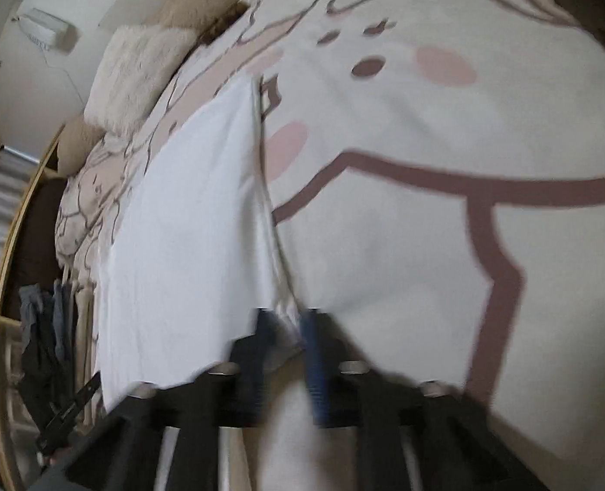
Prompt: Depth reading at the surface at <195, 173>? A rough figure will do.
Response: Roughly 24 centimeters.

Prompt: What distance separates the surface at <163, 125> from the surface at <195, 173>? A rough figure will do.
Response: Straight line: 30 centimeters.

Prompt: So how far away from us is the surface at <484, 221> in this picture? A rough figure will do.
Response: 8 centimeters or so.

Prompt: Which is closer: the surface at <163, 125>, the surface at <396, 204>?
Response: The surface at <396, 204>.

Prompt: Give me the depth of the surface at <188, 469>. A rough figure will do.
Response: About 4 centimeters.

Prompt: Camera-to-surface at <516, 246> range? A rough figure will do.
Response: I'd say 7 centimeters.

Prompt: Give me the range from the camera to the surface at <254, 261>. A rough figure will do.
Response: Estimated at 15 centimeters.

